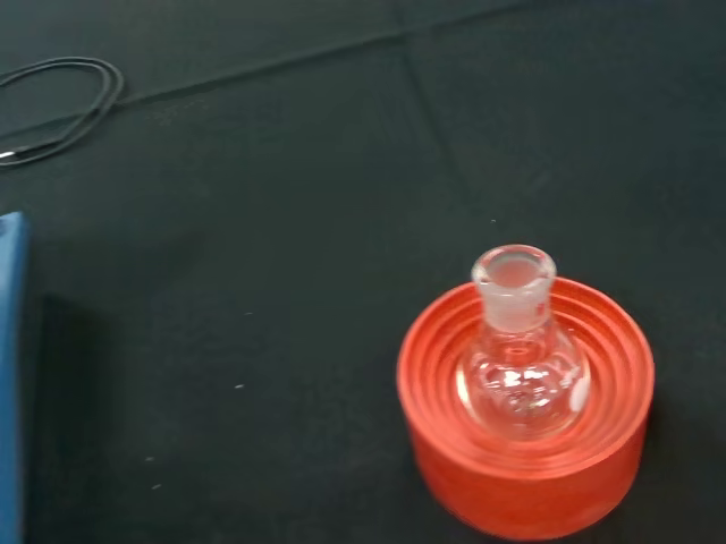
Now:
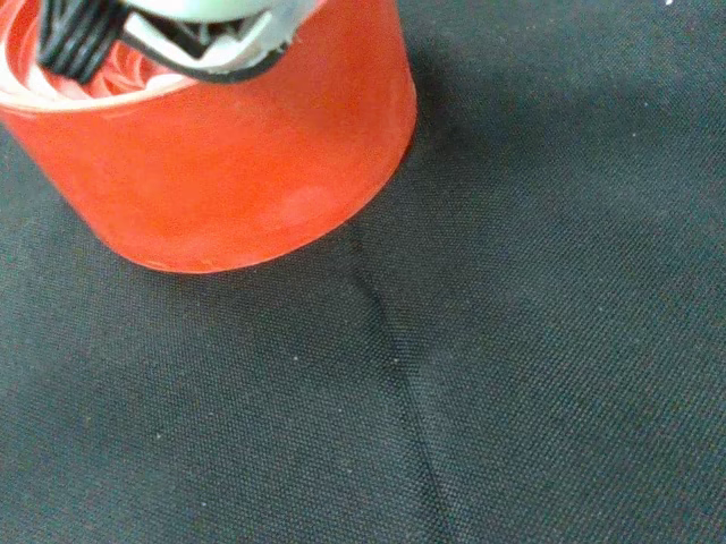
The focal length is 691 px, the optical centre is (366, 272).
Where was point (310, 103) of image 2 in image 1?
[615, 470]
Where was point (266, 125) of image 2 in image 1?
[592, 483]
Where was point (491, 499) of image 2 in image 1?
out of view
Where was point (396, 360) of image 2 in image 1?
out of view
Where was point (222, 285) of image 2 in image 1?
out of view
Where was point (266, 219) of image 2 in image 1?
[569, 520]
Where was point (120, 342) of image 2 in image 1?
out of view
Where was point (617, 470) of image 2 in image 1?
out of view
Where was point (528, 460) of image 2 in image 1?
out of view
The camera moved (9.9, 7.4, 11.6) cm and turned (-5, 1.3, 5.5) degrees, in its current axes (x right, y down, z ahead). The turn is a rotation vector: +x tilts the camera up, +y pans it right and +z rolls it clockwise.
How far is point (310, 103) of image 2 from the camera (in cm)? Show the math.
Match in image 1: (615, 470)
Lens distortion: small
Without the rotation = (615, 470) rotated by (5, -1.3, -5.5) degrees = (607, 382)
Shift in x = 607 - 310 = 297 px
Pixels from centre = 607 - 366 = 241 px
Depth = (focal length * move right - pixels from centre * move ahead) / shift = (691 * 9.9 - 241 * 11.6) / 297 = (6840.9 - 2795.6) / 297 = 4045.3 / 297 = 13.6 cm
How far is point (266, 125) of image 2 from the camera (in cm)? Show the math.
Match in image 1: (592, 483)
Lens distortion: small
Without the rotation = (592, 483) rotated by (5, -1.3, -5.5) degrees = (586, 396)
Shift in x = 586 - 266 = 320 px
Pixels from centre = 586 - 366 = 220 px
Depth = (focal length * move right - pixels from centre * move ahead) / shift = (691 * 9.9 - 220 * 11.6) / 320 = (6840.9 - 2552) / 320 = 4288.9 / 320 = 13.4 cm
